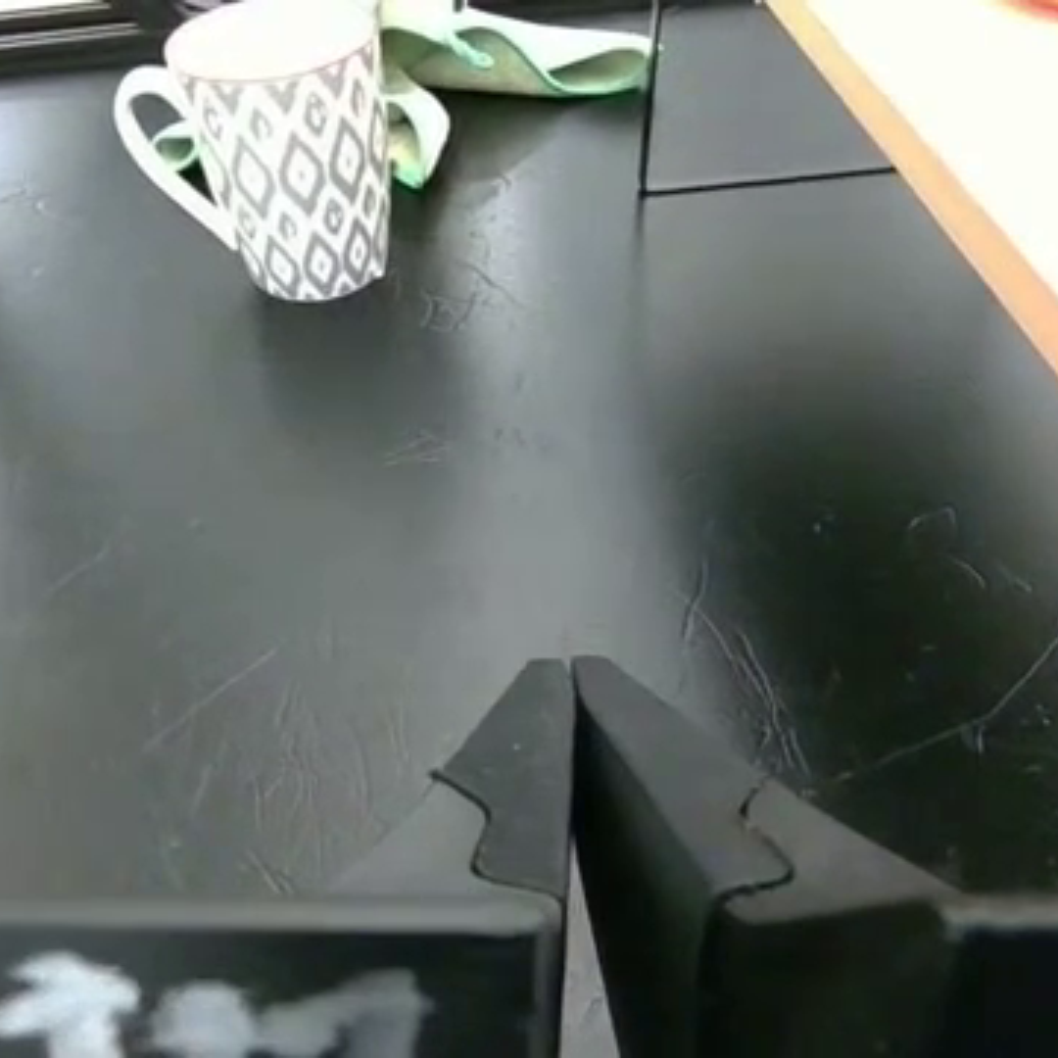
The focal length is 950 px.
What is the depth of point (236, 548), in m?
0.331
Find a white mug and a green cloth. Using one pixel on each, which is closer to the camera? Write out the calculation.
White mug: at (268, 74), depth ≈ 35.0 cm
Green cloth: at (471, 48), depth ≈ 52.4 cm
Comparison: 35.0 < 52.4
Answer: white mug
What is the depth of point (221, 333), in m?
0.418
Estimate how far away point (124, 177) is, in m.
0.521
